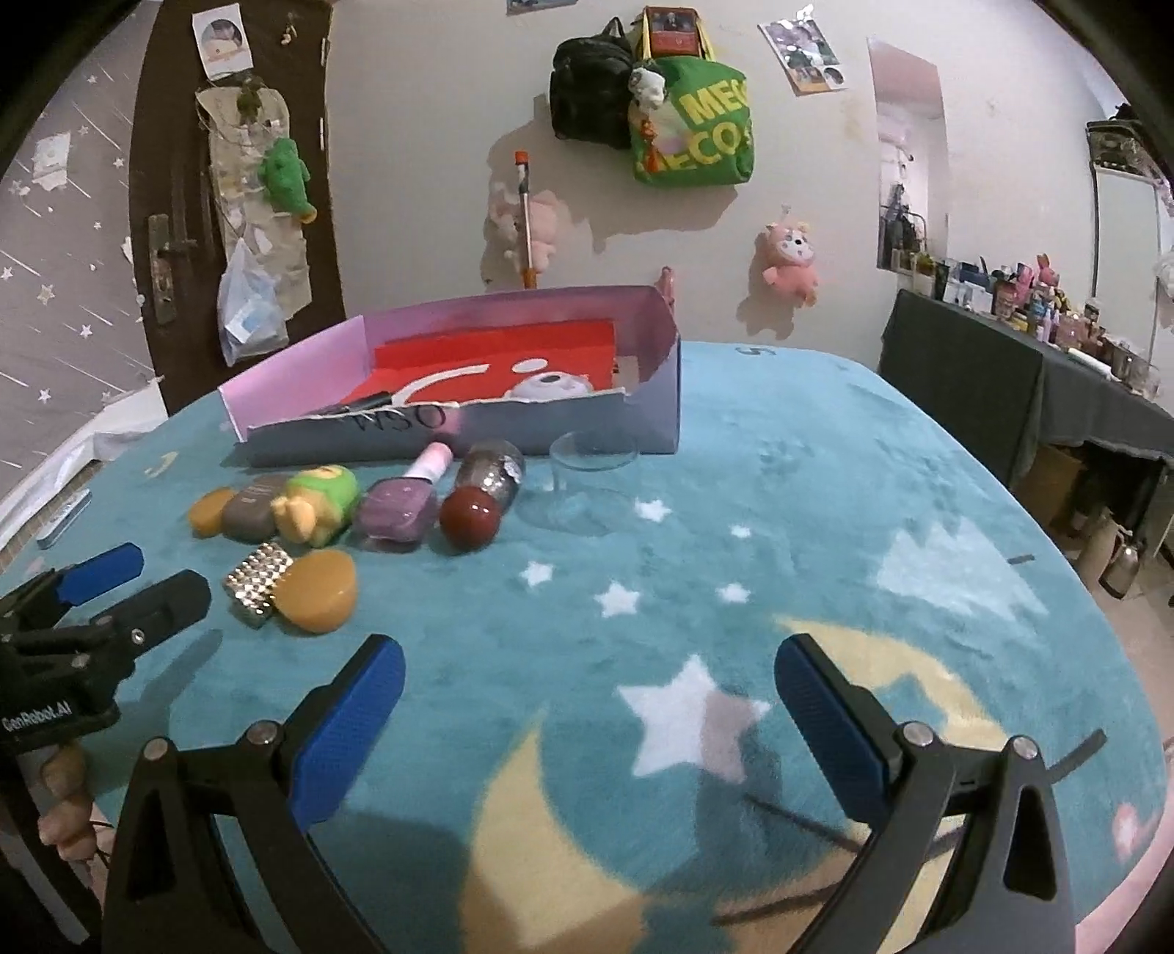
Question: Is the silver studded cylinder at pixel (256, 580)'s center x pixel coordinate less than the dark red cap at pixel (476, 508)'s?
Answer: yes

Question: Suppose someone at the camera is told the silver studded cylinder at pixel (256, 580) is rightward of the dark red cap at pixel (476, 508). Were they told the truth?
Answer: no

